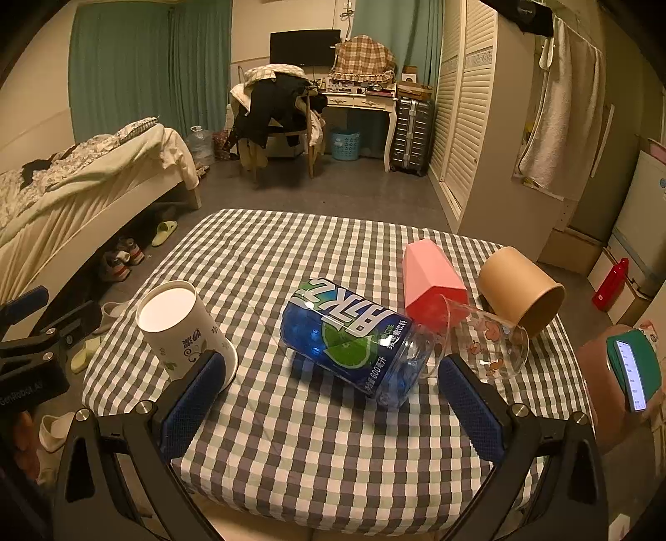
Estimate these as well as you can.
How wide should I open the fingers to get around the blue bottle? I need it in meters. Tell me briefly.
I'd put it at 0.058 metres.
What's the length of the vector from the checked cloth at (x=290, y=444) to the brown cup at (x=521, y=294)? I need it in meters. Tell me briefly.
It's about 0.246 metres.
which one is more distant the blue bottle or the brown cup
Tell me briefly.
Farther: the brown cup
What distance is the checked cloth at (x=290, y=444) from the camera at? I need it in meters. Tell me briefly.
Looks like 0.160 metres.
